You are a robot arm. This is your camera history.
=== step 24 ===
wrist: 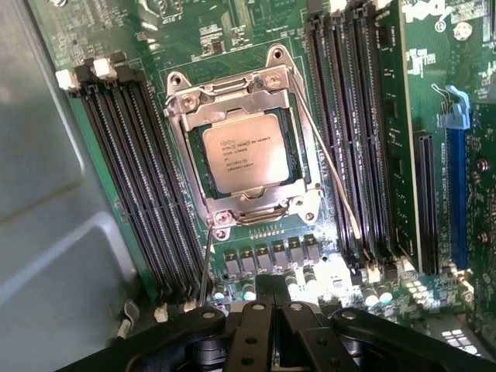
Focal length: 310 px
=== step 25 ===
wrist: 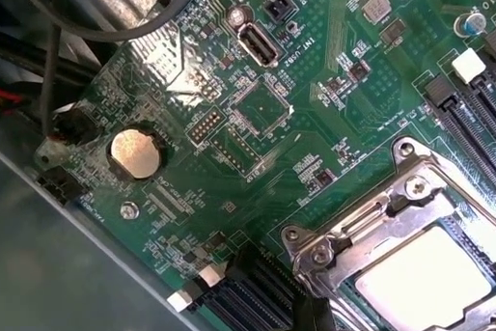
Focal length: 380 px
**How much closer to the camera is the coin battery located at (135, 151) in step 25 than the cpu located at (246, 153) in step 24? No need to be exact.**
23 mm

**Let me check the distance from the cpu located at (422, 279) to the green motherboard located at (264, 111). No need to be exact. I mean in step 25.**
91 mm

